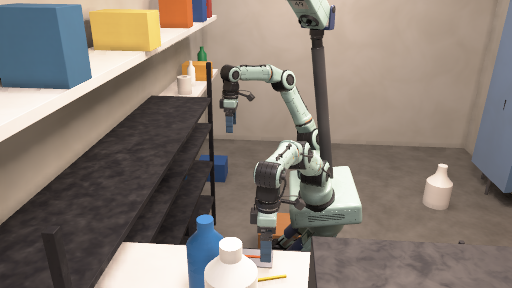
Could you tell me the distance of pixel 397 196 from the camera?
11.220 ft

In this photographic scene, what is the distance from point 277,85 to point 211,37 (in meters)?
2.598

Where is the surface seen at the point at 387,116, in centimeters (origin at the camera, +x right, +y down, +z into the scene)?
(143.7, -30.1, 435.0)

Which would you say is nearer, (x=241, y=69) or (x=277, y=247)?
(x=241, y=69)

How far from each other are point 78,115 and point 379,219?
7.601ft

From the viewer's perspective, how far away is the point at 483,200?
337.4 centimetres

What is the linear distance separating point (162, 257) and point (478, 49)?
399.4cm

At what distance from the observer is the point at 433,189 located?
10.470 feet

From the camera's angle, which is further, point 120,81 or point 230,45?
point 230,45

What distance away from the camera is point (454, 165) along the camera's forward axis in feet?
13.147

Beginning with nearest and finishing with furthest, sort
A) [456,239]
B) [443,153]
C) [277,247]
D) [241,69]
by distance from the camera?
[241,69] < [277,247] < [456,239] < [443,153]

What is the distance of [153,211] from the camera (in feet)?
5.457

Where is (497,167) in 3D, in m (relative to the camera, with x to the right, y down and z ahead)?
(1.961, 0.191, 3.233)

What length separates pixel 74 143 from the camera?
168.2 centimetres

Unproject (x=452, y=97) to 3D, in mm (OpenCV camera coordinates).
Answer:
(2083, -493, 4219)

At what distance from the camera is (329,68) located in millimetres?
4197

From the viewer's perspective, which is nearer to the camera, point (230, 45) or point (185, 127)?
point (185, 127)

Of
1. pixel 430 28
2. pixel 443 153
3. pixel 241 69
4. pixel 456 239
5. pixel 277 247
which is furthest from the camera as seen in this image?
pixel 443 153

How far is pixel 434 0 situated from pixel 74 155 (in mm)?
3625

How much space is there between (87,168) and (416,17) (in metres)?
3.520

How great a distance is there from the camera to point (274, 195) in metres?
1.023

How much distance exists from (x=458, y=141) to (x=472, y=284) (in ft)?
13.652

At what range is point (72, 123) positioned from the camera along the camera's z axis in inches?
65.34
